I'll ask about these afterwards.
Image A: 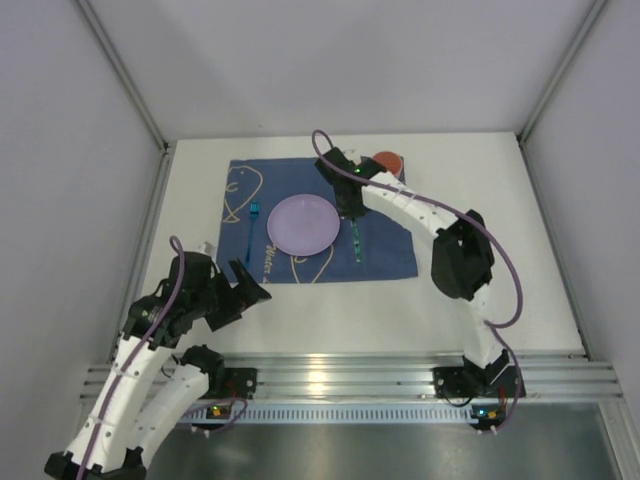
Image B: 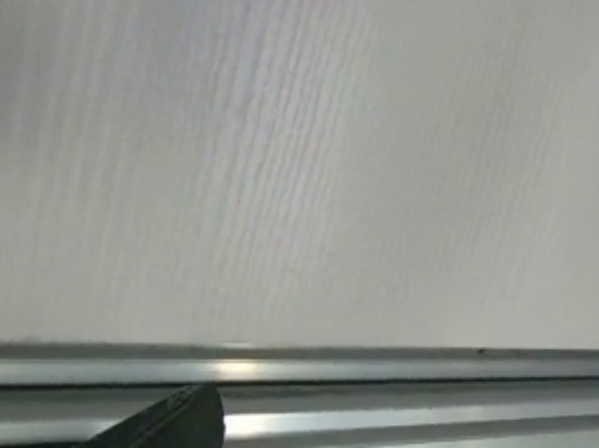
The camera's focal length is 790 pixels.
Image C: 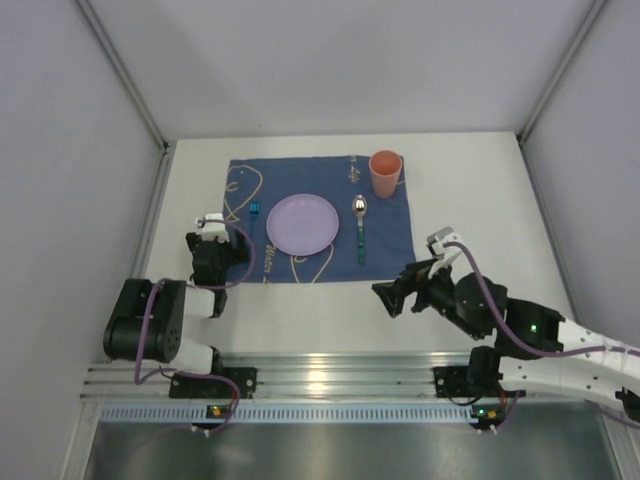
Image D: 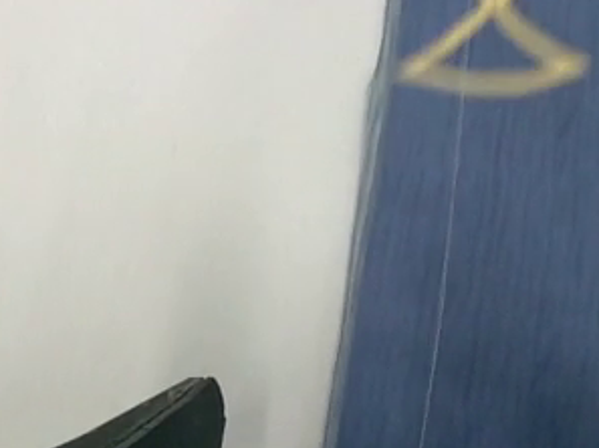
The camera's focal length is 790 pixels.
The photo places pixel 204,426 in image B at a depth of 14.1 cm.
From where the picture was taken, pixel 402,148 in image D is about 20.5 cm away.
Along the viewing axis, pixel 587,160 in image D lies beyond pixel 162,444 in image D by 6.8 cm.
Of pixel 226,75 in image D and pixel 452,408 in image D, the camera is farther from pixel 226,75 in image D.
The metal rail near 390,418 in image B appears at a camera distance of 34.3 cm.
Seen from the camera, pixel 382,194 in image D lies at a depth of 20.0 cm.
